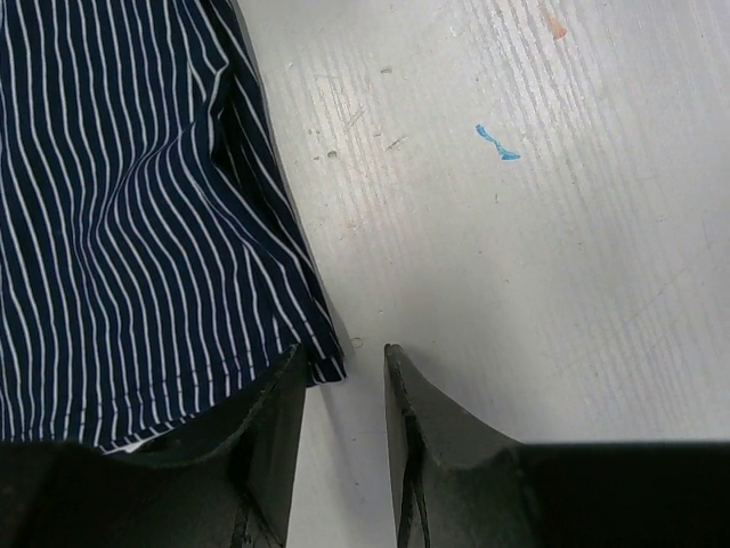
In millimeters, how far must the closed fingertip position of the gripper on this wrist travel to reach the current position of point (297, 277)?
31

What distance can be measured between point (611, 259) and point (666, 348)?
0.032m

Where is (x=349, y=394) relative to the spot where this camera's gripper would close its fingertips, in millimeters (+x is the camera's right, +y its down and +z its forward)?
(0, 17, 11)

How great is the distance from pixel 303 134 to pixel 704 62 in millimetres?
121

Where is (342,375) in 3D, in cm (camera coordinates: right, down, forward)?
(-1.0, 3.4, 15.6)

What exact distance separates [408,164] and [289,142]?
1.69 inches

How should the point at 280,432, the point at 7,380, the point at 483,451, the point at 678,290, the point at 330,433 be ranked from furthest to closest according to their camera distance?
the point at 7,380 → the point at 330,433 → the point at 678,290 → the point at 280,432 → the point at 483,451

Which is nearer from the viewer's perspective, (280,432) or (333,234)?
(280,432)

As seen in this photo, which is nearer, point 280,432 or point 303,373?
point 280,432

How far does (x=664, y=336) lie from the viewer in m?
0.134

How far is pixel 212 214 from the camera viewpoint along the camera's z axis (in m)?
0.157

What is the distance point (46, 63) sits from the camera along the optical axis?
0.170m

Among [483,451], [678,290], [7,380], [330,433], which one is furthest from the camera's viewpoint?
[7,380]

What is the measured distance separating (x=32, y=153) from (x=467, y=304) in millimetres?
178

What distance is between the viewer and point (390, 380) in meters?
0.115

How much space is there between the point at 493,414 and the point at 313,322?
0.226ft

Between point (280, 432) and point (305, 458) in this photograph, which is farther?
point (305, 458)

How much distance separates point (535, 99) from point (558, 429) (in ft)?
0.344

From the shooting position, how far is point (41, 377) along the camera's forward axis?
0.616ft

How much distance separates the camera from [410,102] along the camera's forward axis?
0.144 meters

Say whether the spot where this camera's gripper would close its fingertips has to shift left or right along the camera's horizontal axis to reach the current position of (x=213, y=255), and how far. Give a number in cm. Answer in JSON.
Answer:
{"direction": "left", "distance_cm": 4.9}

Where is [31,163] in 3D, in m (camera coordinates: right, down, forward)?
(-0.136, -0.045, 0.175)

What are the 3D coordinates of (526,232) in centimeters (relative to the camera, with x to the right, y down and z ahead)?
(4.9, -1.4, 14.0)

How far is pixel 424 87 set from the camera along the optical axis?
0.466 ft

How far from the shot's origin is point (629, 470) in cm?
3.3

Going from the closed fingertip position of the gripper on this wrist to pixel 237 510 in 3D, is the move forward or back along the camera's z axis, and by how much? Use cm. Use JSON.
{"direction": "back", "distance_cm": 8.4}

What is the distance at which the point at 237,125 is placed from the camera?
15.4cm
